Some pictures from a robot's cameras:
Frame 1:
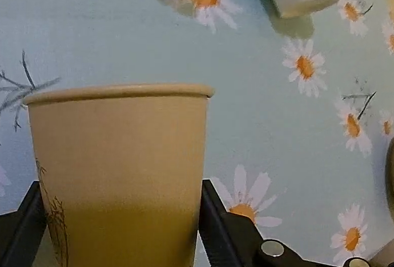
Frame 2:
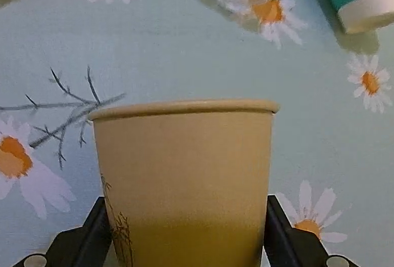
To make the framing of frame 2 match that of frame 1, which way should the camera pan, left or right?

right

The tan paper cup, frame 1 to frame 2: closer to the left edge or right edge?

right edge

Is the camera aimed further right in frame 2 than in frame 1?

no

